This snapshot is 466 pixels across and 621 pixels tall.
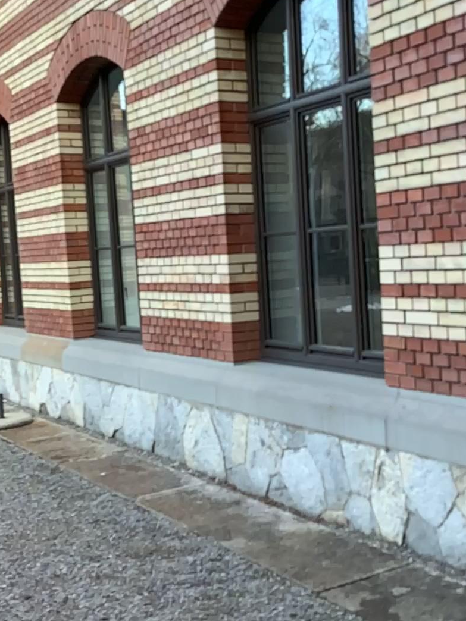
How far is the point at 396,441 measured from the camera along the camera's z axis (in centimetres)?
488

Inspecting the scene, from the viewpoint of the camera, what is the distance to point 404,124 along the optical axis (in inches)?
187

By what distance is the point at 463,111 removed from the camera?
4376 mm

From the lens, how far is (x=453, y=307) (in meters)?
4.56

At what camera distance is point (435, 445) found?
15.2ft

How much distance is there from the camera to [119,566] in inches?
195

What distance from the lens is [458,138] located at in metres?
4.42

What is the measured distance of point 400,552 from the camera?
478cm
